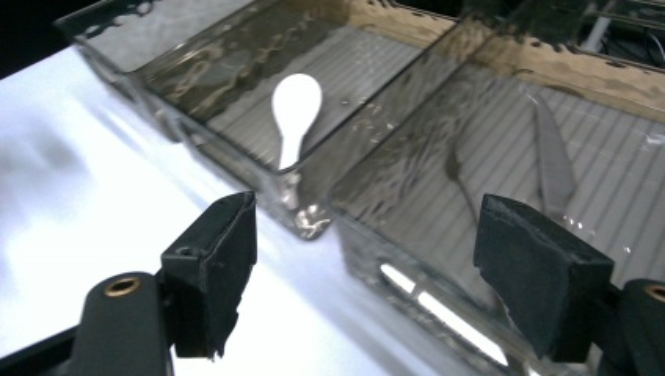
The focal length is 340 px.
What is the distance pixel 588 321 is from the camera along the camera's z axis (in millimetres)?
66

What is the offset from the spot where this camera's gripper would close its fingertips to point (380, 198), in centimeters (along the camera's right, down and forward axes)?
(2.1, 0.0, 10.1)

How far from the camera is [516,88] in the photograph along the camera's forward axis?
0.983 feet

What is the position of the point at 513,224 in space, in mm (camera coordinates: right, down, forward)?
(45, 9, 85)

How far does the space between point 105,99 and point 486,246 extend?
1.392 ft

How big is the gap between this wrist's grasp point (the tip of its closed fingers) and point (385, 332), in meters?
0.112

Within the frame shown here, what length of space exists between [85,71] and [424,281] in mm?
481

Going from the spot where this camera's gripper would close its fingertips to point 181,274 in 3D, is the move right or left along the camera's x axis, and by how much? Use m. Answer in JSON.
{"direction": "left", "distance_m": 0.038}

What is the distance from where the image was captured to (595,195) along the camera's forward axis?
227 mm

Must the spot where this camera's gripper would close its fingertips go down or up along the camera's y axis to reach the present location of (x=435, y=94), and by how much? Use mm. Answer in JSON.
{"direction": "up", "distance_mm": 62}

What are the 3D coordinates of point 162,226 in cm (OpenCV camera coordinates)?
(-13.1, 3.0, 26.1)

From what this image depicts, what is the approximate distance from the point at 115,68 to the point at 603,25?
375mm

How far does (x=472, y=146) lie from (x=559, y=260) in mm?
212

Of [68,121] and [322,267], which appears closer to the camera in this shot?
[322,267]

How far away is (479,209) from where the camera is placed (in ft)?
0.762

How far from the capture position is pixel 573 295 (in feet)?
0.215

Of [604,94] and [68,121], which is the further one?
[68,121]

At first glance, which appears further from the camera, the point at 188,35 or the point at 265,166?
the point at 188,35

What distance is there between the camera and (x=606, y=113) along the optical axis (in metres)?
0.269

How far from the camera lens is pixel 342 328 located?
0.198 m

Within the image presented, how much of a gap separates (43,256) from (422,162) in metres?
0.296

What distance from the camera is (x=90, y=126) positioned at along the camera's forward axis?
35.3cm

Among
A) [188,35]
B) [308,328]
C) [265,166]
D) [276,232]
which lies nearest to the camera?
[265,166]

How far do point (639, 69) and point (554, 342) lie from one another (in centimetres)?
28.8

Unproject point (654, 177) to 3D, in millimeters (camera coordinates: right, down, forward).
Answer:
(218, -7, 229)

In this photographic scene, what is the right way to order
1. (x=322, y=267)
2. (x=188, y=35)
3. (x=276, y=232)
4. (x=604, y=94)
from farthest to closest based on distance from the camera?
(x=188, y=35), (x=604, y=94), (x=276, y=232), (x=322, y=267)

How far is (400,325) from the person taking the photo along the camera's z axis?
194 millimetres
